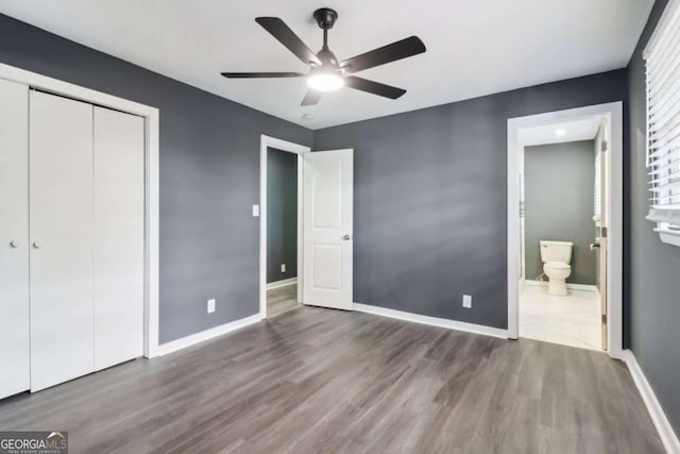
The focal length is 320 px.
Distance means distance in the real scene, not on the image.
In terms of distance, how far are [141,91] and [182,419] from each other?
248cm

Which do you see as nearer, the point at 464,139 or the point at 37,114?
the point at 37,114

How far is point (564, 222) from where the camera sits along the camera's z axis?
5.38m

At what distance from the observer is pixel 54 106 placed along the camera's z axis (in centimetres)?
220

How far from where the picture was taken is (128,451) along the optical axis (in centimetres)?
162

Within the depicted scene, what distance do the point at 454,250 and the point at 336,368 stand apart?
1780 millimetres

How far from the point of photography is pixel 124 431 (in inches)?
69.9

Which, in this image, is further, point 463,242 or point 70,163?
point 463,242

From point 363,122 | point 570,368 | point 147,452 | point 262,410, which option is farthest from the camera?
point 363,122

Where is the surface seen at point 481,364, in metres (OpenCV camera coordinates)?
(1.15, 1.12, 2.60)

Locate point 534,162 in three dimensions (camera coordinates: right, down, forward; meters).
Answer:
(3.41, -1.13, 5.58)

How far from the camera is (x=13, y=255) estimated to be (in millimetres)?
2035

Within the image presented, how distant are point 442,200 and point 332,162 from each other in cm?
150

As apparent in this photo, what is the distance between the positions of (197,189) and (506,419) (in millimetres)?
3026

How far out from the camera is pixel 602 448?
1.65 m

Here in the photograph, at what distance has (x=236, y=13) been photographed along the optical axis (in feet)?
6.39

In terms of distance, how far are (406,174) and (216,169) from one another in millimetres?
2106

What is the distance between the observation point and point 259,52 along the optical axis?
239 centimetres

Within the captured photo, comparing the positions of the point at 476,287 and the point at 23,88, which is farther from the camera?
the point at 476,287

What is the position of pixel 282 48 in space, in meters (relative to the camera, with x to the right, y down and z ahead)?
(-0.42, -1.30, 2.32)

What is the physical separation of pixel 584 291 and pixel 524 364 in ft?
11.6

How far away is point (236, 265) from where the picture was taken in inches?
136

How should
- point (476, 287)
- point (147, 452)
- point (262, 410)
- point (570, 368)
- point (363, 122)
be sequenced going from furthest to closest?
point (363, 122) → point (476, 287) → point (570, 368) → point (262, 410) → point (147, 452)
